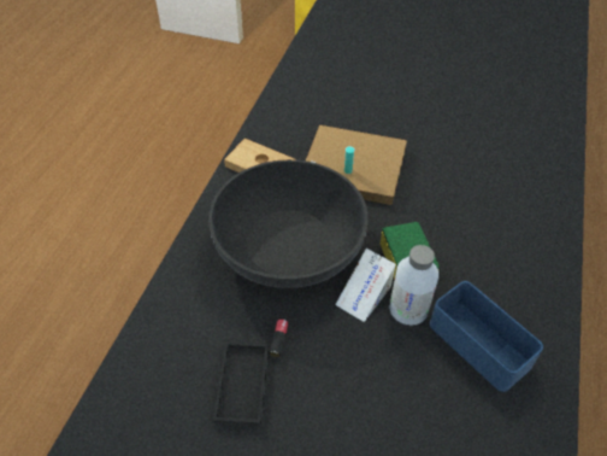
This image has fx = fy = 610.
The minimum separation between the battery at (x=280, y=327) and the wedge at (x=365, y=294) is 7.5 centimetres.
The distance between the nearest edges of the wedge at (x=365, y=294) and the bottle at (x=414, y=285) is 1.2 centimetres.
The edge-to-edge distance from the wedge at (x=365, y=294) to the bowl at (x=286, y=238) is 0.8 centimetres.
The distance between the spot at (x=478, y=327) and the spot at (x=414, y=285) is 13.0 centimetres.
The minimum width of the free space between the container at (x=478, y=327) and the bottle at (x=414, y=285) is 0.8 centimetres.
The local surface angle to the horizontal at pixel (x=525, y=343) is 90 deg.
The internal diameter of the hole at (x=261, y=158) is 2.4 centimetres.
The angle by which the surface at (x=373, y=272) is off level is 36 deg.
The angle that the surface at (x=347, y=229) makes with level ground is 41 deg.
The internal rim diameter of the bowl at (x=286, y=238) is 21.8 centimetres.
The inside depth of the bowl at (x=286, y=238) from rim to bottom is 6.2 centimetres.
